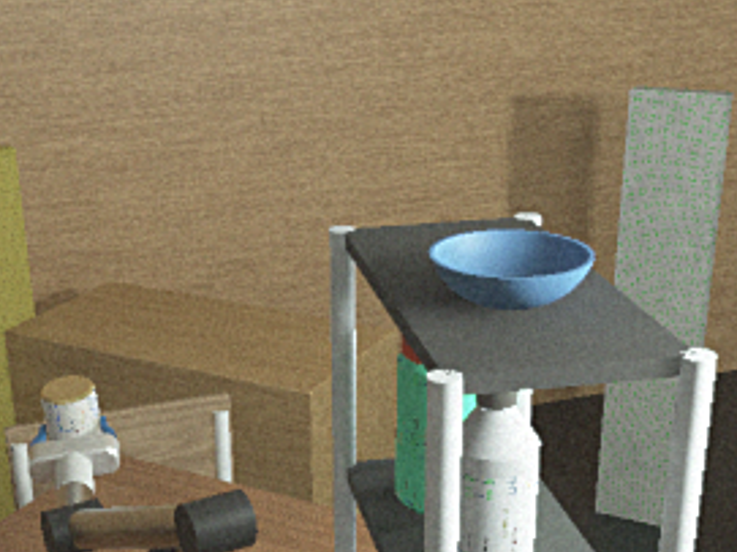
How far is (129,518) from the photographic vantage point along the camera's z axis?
1.367m

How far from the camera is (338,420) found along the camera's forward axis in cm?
108.0

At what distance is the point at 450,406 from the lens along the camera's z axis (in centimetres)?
73.7

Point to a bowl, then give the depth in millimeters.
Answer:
(509,262), 907 millimeters

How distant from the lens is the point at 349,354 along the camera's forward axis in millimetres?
1062

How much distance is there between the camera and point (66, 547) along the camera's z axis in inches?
57.18

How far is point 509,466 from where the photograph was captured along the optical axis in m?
0.887

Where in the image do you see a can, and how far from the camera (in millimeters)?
(72,409), 1664 millimeters
